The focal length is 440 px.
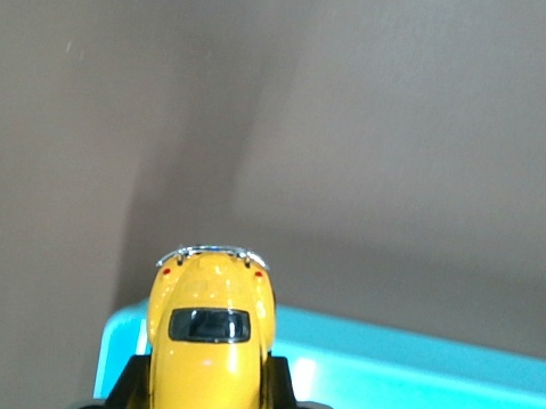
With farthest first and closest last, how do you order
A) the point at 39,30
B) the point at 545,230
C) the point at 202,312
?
the point at 545,230, the point at 39,30, the point at 202,312

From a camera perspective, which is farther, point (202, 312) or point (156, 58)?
point (156, 58)

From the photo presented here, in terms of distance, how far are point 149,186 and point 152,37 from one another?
0.102 m

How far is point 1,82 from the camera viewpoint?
29.6 centimetres

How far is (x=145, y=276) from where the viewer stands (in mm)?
308

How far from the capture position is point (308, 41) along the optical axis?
1.000ft

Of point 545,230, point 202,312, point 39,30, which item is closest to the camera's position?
point 202,312

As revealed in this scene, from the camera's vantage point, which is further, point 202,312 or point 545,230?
point 545,230

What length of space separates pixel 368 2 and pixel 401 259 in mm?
176

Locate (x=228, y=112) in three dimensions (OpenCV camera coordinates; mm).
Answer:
(-31, -63, 305)

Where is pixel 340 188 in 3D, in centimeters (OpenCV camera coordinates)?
(4.6, -1.1, 31.1)

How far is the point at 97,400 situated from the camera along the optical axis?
0.121m

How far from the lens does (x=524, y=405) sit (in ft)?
1.070

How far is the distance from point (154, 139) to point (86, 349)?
0.161 metres

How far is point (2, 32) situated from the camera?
295 millimetres

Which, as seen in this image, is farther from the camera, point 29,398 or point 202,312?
point 29,398

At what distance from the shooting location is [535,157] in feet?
1.039

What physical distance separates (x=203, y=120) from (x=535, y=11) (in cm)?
23.3

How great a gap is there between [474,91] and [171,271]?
0.837 feet

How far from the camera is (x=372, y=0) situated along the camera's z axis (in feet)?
1.002

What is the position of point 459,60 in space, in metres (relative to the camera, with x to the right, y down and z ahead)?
(0.126, -0.097, 0.310)

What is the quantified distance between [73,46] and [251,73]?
0.124 m

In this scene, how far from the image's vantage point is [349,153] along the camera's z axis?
0.310 m
